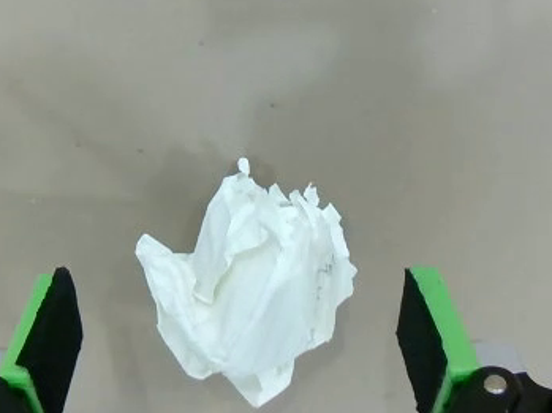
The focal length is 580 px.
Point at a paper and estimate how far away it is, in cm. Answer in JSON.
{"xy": [245, 303], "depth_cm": 13.0}
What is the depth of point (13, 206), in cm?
17.6
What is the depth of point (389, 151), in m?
0.157
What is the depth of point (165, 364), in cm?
18.1
